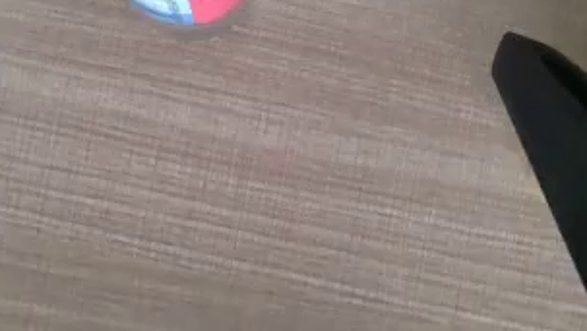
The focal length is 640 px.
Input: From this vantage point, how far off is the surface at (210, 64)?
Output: 28.4 cm
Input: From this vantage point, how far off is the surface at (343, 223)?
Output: 29.8 cm
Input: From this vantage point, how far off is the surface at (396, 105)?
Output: 29.8 cm
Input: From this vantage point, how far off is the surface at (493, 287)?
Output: 31.0 cm
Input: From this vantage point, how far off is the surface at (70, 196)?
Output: 27.8 cm
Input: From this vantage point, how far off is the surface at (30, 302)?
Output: 27.9 cm
